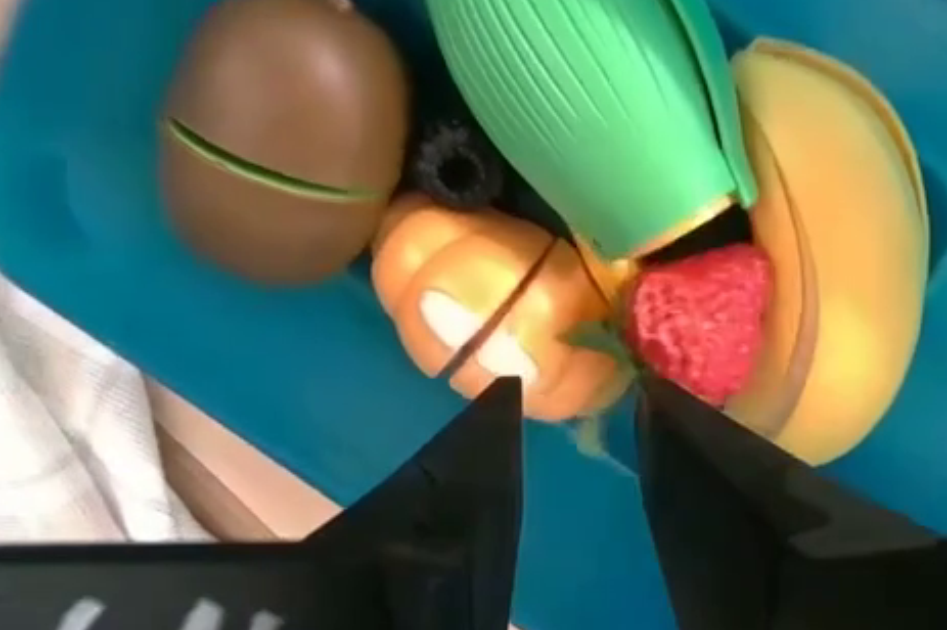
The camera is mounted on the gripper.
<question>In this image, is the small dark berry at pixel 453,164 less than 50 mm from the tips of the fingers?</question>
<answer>No.</answer>
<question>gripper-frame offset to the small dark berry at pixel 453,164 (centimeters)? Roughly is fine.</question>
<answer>3 cm to the left, 3 cm up, 5 cm forward.</answer>
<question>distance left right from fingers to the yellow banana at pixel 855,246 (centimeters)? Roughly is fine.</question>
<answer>5 cm to the right.</answer>
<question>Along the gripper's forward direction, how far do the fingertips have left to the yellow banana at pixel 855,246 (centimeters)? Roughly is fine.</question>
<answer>Around 3 cm.</answer>
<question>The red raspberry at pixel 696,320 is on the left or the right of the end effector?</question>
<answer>Right.</answer>
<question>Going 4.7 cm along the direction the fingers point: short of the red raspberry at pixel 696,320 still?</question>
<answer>No.</answer>
